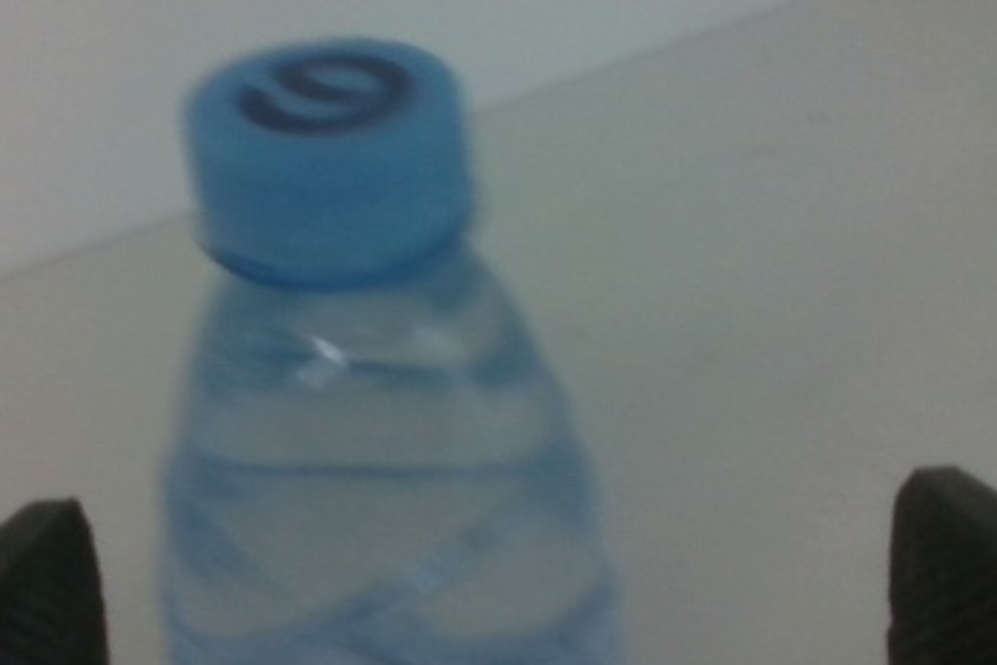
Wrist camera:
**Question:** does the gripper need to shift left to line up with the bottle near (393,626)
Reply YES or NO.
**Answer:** YES

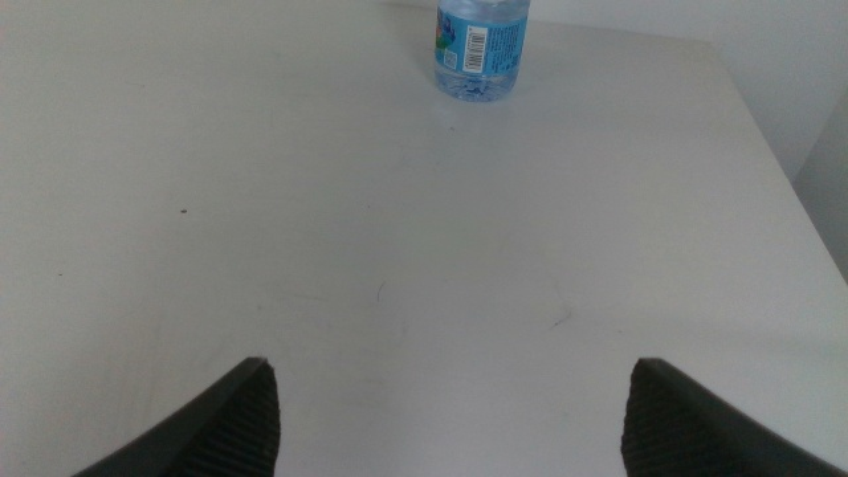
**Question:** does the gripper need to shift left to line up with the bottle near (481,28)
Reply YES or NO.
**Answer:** NO

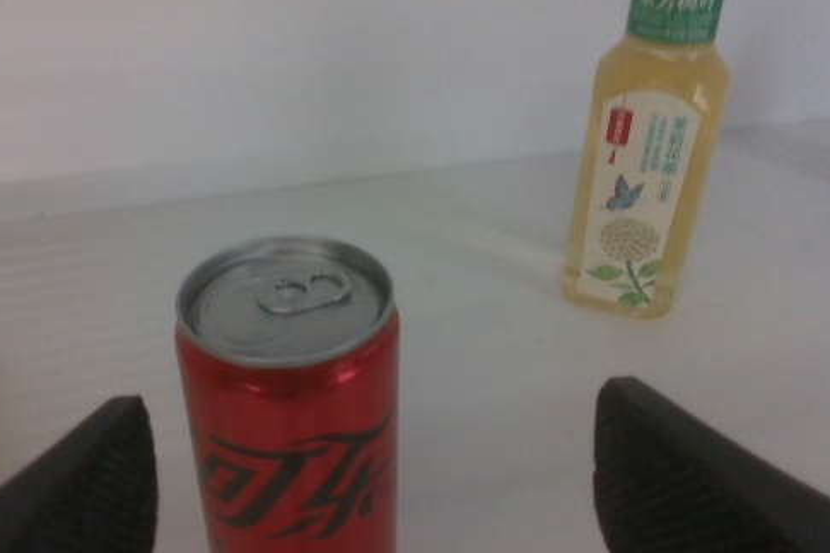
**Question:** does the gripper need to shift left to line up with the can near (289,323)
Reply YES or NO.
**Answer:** YES

